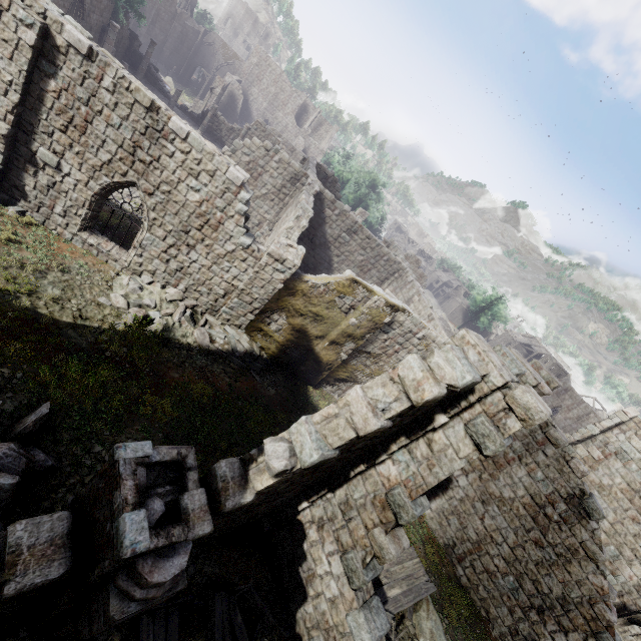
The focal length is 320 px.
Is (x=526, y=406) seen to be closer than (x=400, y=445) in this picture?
Yes

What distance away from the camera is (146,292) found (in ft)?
42.4

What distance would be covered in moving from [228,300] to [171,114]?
22.9 feet

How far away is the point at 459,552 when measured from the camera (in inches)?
558

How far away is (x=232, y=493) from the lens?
5.29 metres

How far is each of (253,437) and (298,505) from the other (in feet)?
13.1

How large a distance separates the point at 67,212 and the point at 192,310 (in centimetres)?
571

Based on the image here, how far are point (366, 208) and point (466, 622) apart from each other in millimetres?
51348

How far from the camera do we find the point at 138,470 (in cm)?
446

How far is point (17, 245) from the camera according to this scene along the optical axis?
35.7 feet

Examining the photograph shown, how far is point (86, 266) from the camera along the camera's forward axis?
12.3 m

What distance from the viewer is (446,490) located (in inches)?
588

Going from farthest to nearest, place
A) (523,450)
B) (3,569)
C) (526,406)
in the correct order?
1. (523,450)
2. (526,406)
3. (3,569)

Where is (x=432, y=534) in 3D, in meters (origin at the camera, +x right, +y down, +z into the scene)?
(5.19, 9.93, 14.89)

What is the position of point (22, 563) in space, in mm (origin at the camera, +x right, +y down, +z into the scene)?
(-3590, 2926, 3861)

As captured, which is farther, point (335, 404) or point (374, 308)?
point (374, 308)

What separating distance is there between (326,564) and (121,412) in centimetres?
689

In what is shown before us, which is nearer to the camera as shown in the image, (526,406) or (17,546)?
(17,546)

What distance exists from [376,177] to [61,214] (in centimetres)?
6674

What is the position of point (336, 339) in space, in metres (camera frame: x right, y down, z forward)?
(0.73, 0.87, 15.08)

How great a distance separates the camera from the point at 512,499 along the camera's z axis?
1331 centimetres

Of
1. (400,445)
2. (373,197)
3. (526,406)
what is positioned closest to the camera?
(526,406)

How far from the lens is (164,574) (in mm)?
4180
